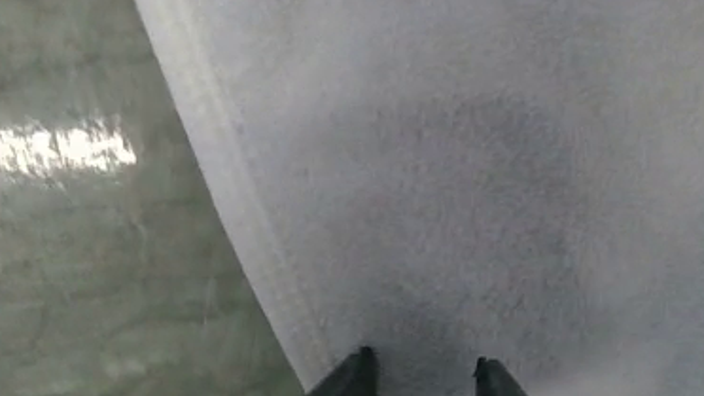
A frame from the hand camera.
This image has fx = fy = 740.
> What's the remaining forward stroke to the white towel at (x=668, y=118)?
3.2 centimetres from the fingertips.
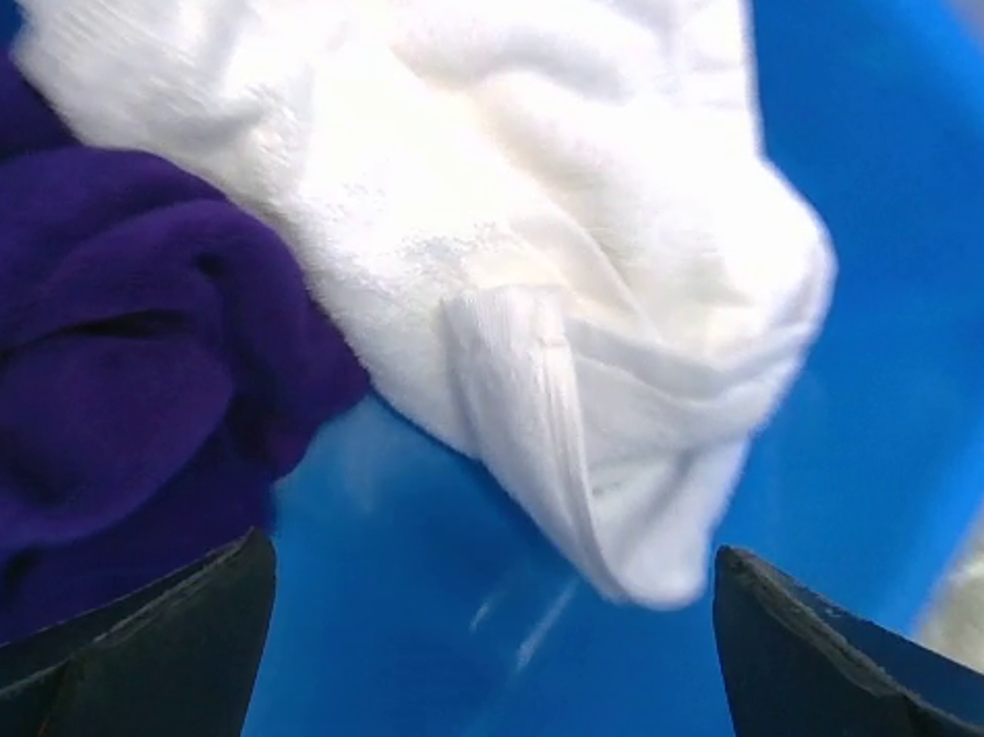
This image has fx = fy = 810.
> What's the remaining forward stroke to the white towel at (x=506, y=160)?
11.1 centimetres from the fingertips.
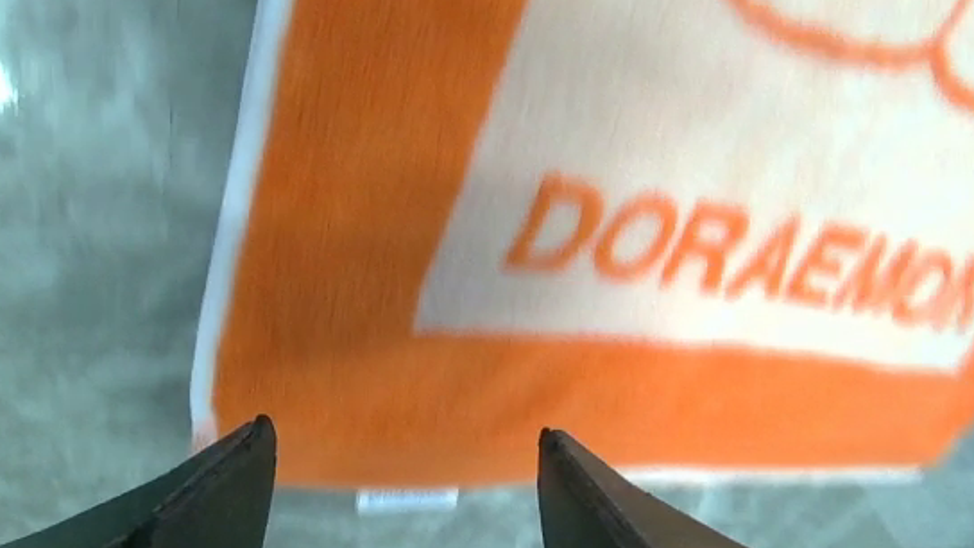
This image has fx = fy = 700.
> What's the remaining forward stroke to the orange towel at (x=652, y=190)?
7.5 centimetres from the fingertips.
